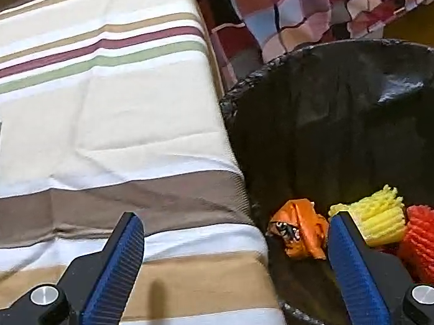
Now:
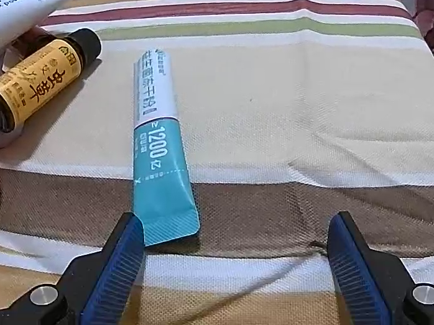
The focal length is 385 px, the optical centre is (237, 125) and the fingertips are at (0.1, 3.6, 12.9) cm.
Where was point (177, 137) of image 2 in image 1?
out of view
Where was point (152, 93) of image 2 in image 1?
out of view
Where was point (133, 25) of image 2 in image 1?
out of view
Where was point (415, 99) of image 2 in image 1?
[164, 106]
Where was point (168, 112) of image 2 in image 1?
out of view
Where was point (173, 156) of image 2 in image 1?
out of view
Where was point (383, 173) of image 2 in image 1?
[117, 173]
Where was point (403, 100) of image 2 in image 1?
[153, 110]
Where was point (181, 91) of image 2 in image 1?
[2, 133]
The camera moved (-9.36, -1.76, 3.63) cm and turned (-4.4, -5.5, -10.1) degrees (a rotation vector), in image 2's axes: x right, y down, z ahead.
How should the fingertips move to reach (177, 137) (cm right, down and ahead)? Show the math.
Same point in image 1: out of view, so can't triangulate
Estimated depth ≈ 14.6 cm
Right of the camera = (x - centre x) × depth / focal length = (177 - 237) × 14.6 / 385 = -2.3 cm
Down from the camera = (y - centre y) × depth / focal length = (137 - 125) × 14.6 / 385 = 0.5 cm
Offset = (right, down, depth) - fingertips = (-2.3, 0.5, 14.6) - (0.1, 3.6, 12.9) = (-2.4, -3.1, 1.7) cm
Between the fingers? no
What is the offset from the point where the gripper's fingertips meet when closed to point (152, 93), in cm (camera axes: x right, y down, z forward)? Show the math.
Same point in image 1: out of view, so can't triangulate
Estimated depth ≈ 15.9 cm
Right of the camera = (x - centre x) × depth / focal length = (152 - 237) × 15.9 / 385 = -3.5 cm
Down from the camera = (y - centre y) × depth / focal length = (93 - 125) × 15.9 / 385 = -1.3 cm
Offset = (right, down, depth) - fingertips = (-3.5, -1.3, 15.9) - (0.1, 3.6, 12.9) = (-3.6, -4.9, 3.0) cm
Between the fingers? no
